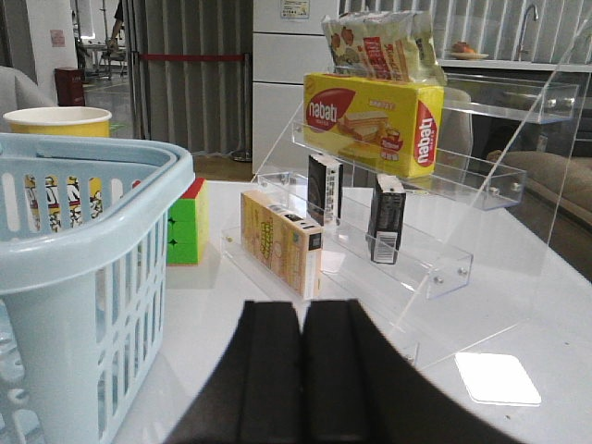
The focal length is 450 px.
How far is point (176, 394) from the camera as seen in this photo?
0.371 m

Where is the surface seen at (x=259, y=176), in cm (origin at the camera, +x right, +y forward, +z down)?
(-4.5, 61.3, -4.7)

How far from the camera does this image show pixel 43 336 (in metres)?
0.228

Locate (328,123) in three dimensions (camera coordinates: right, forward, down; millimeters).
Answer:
(44, 553, -107)

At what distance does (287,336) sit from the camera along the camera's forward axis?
0.326 ft

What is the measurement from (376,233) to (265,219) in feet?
0.534

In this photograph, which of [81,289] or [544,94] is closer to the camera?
[81,289]

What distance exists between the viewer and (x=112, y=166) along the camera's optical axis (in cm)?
39.2

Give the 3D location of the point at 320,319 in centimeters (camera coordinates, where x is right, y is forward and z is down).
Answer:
(0.6, 10.8, 2.6)

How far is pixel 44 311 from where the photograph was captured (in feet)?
0.722

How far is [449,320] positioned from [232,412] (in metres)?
0.457

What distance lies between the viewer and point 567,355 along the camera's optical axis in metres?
0.441

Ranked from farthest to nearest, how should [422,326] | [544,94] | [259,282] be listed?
[259,282]
[422,326]
[544,94]

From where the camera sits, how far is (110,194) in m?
0.398

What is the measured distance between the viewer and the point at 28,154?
0.399 meters

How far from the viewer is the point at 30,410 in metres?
0.250

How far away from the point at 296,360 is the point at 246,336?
0.042ft

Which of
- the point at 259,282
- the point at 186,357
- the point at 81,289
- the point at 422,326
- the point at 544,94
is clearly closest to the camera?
the point at 81,289

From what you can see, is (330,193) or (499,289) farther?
(499,289)

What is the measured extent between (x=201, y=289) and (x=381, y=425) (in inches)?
18.64

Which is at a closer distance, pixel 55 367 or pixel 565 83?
pixel 55 367

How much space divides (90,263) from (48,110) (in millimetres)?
473

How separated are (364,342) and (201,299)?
1.424 ft
